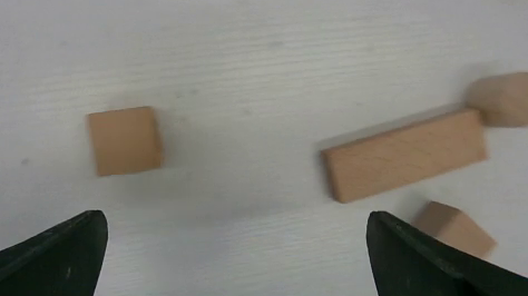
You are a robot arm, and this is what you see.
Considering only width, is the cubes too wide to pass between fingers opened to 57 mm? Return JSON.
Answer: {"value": false}
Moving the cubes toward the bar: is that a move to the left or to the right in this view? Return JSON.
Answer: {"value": "right"}
